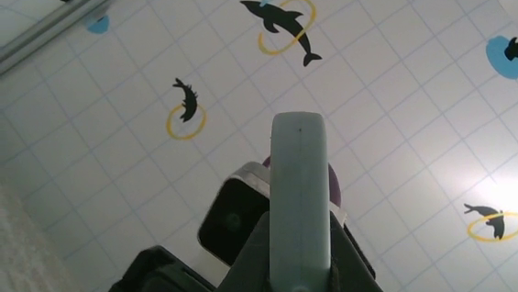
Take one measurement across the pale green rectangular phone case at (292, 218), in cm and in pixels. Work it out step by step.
Real size ≈ 1.2 cm
Opposite edges: (270, 218), (329, 218)
Apparent size = 329 - 270 = 59 px
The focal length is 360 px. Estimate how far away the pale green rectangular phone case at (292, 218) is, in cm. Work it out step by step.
Depth = focal length * real size / apparent size = 360 * 1.2 / 59 = 7.3 cm
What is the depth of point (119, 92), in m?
0.687
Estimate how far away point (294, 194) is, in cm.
7.4
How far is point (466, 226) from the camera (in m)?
0.700
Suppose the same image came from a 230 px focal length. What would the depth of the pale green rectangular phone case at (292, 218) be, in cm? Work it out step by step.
Depth = focal length * real size / apparent size = 230 * 1.2 / 59 = 4.7 cm
